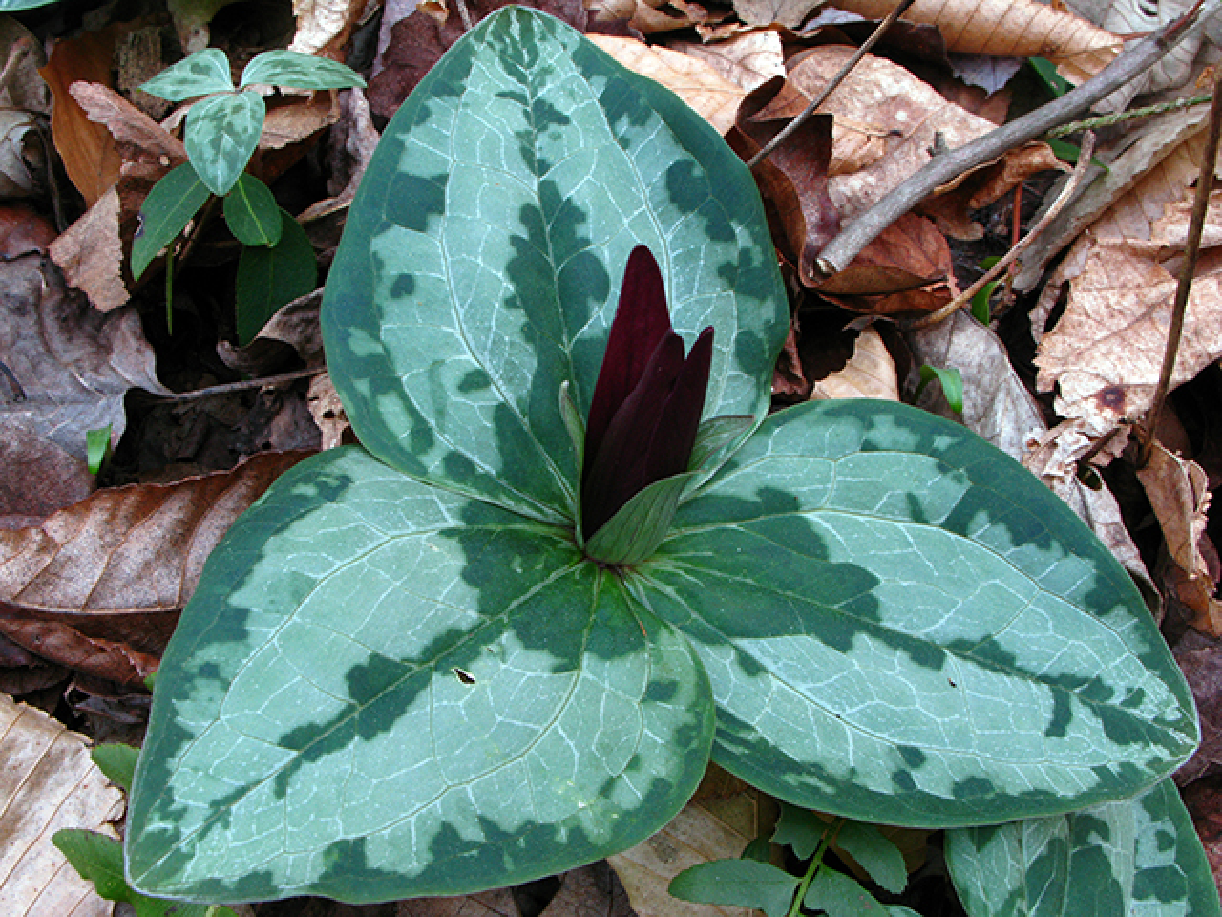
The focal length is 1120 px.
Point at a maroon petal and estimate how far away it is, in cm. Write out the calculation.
Pixel: (629, 344)
Endpoints: (583, 480), (652, 253)
Size in the image = sqrt((652 - 583)^2 + (480 - 253)^2) = 237 px
True size: about 3.8 cm
Depth = focal length * true size / size in the image = 1120 * 3.8 / 237 = 18.0 cm
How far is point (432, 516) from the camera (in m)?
0.183
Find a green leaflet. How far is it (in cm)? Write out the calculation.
Pixel: (403, 705)
Endpoints: (151, 723), (707, 682)
Size in the image = sqrt((707 - 151)^2 + (723 - 682)^2) = 558 px
True size: about 8.0 cm
Depth = focal length * true size / size in the image = 1120 * 8.0 / 558 = 16.1 cm
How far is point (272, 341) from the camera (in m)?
0.249
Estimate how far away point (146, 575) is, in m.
0.216
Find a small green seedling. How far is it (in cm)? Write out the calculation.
Pixel: (228, 174)
Endpoints: (220, 52), (243, 342)
Size in the image = sqrt((243 - 220)^2 + (342 - 52)^2) = 291 px
True size: about 5.9 cm
Depth = focal length * true size / size in the image = 1120 * 5.9 / 291 = 22.7 cm
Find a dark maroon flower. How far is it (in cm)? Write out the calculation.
Pixel: (642, 398)
Endpoints: (589, 535), (650, 253)
Size in the image = sqrt((650 - 589)^2 + (535 - 253)^2) = 289 px
True size: about 4.6 cm
Depth = focal length * true size / size in the image = 1120 * 4.6 / 289 = 17.8 cm
